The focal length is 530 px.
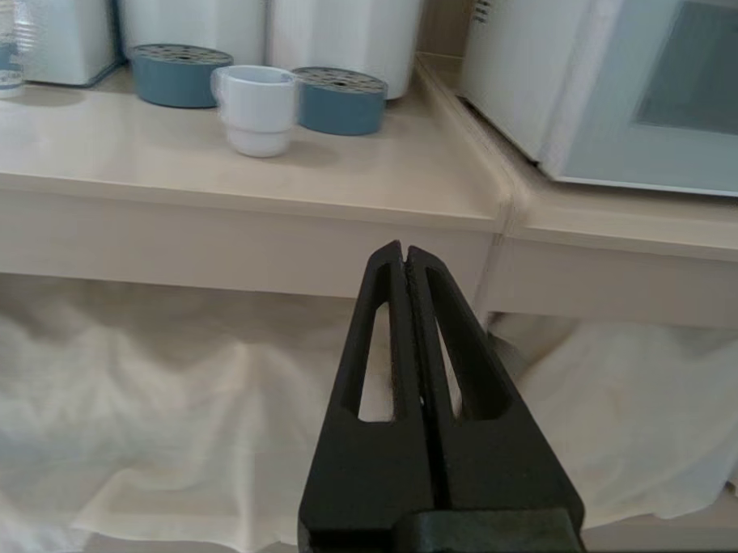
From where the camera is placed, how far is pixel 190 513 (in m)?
0.713

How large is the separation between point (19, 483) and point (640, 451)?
89.6 centimetres

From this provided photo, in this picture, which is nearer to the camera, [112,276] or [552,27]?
[112,276]

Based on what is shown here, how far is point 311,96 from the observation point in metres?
0.610

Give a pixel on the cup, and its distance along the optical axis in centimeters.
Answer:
(258, 108), 49.7 centimeters

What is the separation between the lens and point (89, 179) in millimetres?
439

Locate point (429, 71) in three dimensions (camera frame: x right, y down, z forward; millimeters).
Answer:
(99, -338, 876)

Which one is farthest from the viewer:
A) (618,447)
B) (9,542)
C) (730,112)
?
(618,447)

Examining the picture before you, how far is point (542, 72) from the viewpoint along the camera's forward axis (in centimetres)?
59.1

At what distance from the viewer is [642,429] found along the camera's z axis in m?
0.799

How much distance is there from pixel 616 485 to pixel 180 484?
25.66 inches

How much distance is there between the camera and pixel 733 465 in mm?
858

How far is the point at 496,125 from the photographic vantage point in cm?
71.2

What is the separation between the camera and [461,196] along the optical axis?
51.9cm

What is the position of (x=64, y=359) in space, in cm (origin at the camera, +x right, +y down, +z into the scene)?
(-40.2, 10.9, 68.9)

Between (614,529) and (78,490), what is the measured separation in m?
0.796

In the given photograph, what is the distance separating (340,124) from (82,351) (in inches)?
17.54

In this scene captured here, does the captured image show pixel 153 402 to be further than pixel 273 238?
Yes
